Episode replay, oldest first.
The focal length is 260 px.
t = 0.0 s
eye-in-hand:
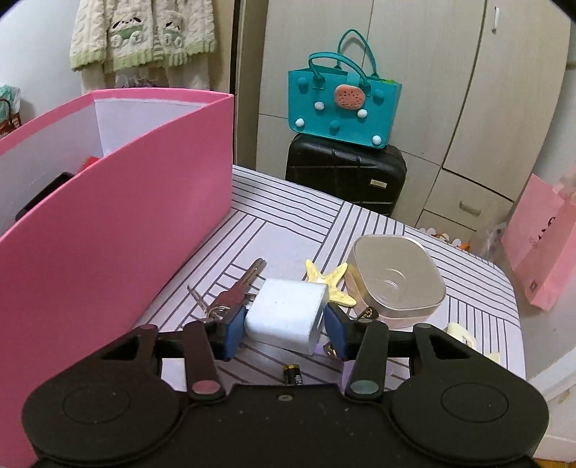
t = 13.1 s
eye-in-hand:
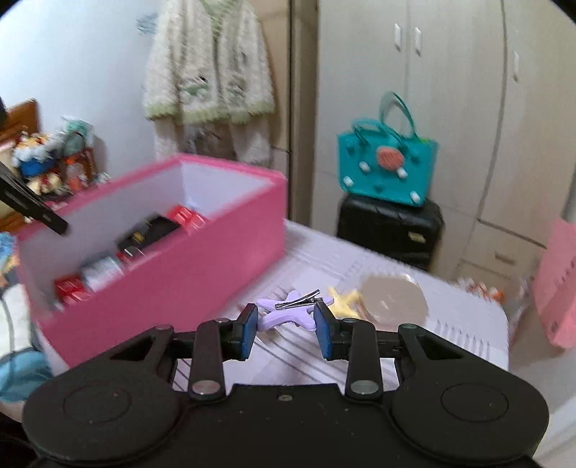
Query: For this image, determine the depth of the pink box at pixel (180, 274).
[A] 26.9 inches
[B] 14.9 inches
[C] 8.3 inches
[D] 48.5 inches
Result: [C] 8.3 inches
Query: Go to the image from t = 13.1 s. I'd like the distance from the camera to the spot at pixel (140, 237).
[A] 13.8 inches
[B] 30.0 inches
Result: [A] 13.8 inches
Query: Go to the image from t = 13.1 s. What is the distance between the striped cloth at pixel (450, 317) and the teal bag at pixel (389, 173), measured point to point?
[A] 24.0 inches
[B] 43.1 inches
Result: [A] 24.0 inches
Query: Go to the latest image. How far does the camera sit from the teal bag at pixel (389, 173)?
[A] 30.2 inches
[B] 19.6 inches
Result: [A] 30.2 inches
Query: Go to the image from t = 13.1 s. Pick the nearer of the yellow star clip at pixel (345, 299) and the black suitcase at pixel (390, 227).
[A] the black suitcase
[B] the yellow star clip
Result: [B] the yellow star clip
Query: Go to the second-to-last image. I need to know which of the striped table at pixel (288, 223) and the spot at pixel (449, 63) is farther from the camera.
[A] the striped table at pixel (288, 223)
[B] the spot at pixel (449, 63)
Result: [B] the spot at pixel (449, 63)
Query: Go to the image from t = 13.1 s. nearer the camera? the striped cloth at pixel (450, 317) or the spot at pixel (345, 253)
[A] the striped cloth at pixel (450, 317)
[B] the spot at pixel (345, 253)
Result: [A] the striped cloth at pixel (450, 317)
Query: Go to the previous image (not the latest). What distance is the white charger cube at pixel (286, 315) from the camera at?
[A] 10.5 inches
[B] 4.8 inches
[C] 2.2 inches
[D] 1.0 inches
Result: [B] 4.8 inches
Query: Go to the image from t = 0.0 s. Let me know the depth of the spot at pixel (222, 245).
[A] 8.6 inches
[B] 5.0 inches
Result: [A] 8.6 inches
